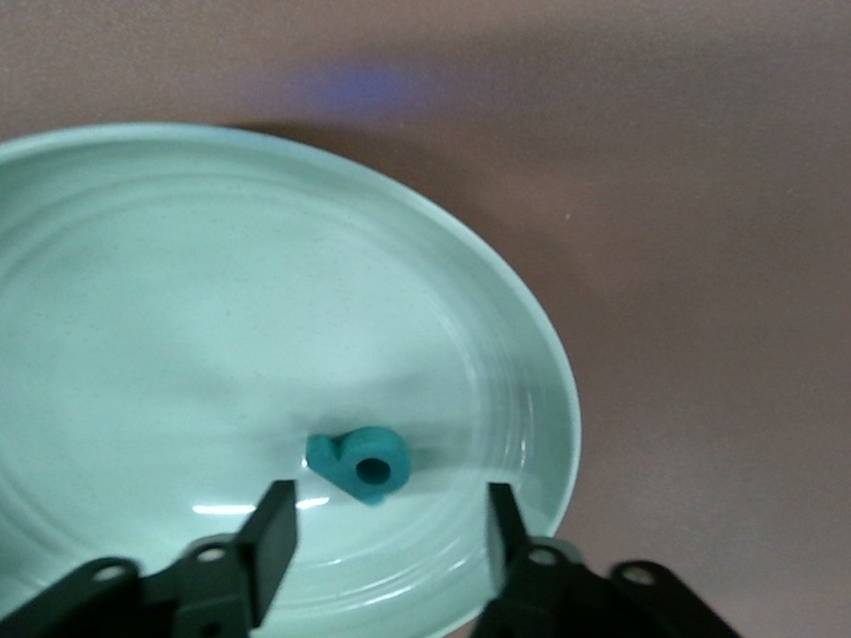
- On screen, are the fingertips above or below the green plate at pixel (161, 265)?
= below
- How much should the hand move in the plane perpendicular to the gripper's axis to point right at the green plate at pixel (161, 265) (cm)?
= left 6.0; up 7.7
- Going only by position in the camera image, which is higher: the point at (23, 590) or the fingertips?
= the fingertips
